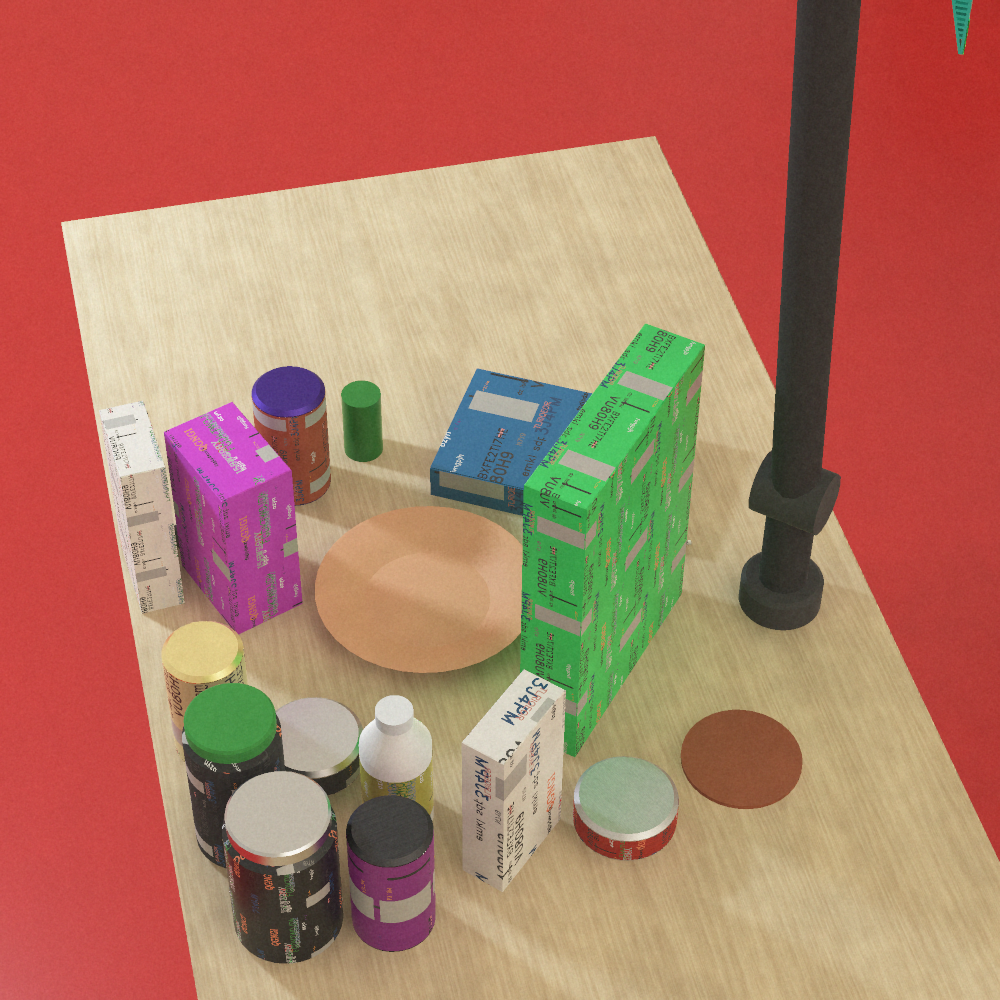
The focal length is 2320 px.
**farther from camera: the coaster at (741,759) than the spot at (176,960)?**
No

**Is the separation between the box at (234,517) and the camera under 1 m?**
No

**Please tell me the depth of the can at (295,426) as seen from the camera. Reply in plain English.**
Close to 2.1 m.

